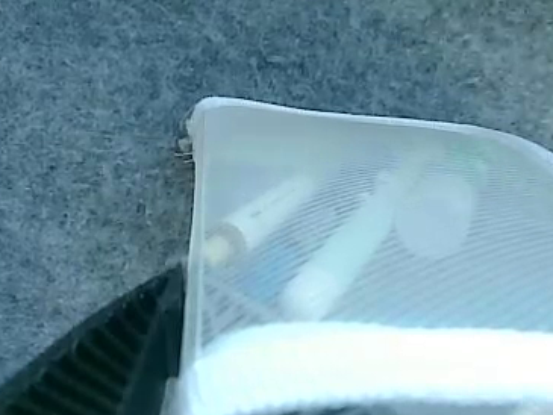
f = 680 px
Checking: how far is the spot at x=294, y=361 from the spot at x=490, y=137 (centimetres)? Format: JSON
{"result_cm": 20.1}
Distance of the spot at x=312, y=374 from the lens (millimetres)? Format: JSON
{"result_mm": 105}
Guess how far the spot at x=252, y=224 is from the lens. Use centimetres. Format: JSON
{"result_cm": 25.1}
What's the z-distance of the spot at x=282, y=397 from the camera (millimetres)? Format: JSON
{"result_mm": 101}
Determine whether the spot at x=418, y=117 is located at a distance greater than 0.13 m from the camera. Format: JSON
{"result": true}
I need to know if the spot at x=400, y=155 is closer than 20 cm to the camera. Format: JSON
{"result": false}
